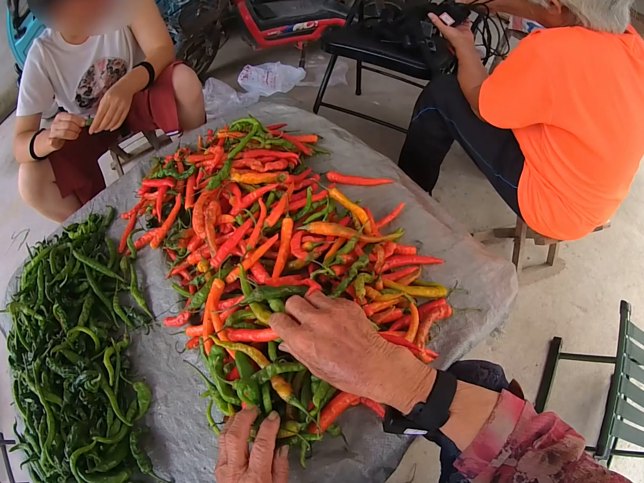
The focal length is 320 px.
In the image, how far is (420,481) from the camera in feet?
1.96

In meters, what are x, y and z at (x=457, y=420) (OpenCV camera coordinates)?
(0.121, 0.167, 0.248)

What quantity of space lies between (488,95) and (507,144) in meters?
0.17

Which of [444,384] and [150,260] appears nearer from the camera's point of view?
[444,384]

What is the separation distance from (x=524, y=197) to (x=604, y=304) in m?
0.75

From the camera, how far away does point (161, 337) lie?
43.6 centimetres

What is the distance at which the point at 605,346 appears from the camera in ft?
2.54

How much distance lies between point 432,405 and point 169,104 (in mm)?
863

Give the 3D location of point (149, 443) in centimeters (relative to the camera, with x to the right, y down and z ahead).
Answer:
(-26.1, 26.4, 33.9)

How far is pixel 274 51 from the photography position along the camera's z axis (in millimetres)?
1592

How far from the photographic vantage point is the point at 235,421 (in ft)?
0.90

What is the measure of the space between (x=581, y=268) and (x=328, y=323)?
1215 mm

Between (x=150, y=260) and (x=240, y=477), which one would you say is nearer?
(x=240, y=477)

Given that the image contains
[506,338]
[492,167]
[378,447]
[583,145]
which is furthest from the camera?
[506,338]

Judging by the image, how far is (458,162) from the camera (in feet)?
3.91

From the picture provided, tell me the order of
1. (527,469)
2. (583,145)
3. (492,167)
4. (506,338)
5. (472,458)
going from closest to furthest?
(527,469)
(472,458)
(583,145)
(492,167)
(506,338)

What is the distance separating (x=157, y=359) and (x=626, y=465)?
54.01 inches

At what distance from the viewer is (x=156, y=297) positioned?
1.566ft

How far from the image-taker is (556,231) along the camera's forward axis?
59.7cm

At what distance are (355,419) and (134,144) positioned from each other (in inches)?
56.50

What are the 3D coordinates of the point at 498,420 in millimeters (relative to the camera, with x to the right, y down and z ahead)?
(161, 169, 237)

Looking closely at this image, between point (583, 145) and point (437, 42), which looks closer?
point (583, 145)

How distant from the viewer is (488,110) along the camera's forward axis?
526mm
